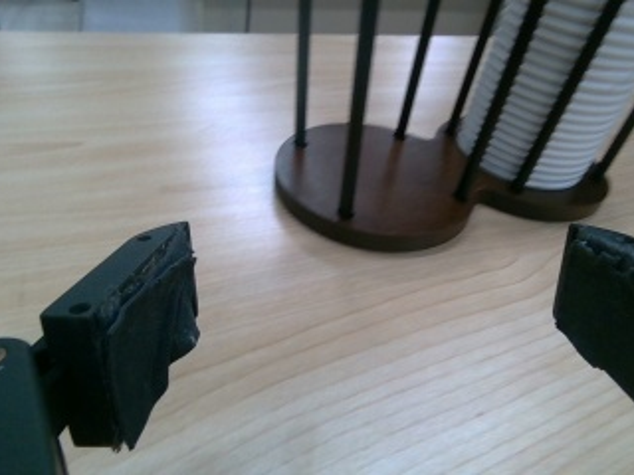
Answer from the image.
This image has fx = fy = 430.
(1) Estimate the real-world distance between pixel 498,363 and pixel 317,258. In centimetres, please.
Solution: 8.3 centimeters
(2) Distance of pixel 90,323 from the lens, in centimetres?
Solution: 6.2 centimeters
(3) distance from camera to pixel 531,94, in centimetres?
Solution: 20.6 centimeters
